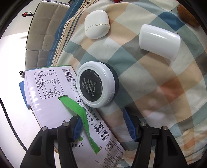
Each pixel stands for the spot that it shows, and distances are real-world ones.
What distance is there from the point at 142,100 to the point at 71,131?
0.294 ft

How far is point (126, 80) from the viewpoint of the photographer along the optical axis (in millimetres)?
97

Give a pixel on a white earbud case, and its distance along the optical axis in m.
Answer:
[96, 24], 0.082 m

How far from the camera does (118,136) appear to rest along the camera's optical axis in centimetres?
13.3

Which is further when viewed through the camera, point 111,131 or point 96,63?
point 111,131

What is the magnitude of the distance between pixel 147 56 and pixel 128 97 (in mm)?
57

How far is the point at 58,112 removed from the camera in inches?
3.71

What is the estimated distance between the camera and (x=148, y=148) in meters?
0.04

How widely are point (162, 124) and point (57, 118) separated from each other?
0.477 feet

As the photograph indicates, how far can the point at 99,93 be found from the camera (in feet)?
0.31

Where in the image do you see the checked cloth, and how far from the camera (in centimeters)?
(161, 90), 7.5 centimeters

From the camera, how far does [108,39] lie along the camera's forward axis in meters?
0.09

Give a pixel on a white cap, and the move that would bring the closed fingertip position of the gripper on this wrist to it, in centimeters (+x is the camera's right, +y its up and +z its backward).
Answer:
[159,41], offset (4.9, 7.5, 8.3)

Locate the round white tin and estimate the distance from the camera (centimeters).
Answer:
[96,84], 9.5 centimeters

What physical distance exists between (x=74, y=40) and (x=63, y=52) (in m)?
0.05

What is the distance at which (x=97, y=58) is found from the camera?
0.11m

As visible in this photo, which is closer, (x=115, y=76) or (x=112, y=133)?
(x=115, y=76)

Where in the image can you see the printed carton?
(51, 93)

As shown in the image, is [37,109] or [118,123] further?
[118,123]

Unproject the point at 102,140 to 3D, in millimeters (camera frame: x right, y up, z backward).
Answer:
(-3, -91, -115)

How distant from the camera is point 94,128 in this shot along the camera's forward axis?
11.7cm

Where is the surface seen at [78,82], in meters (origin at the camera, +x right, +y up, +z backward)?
(-0.037, 0.007, -0.115)
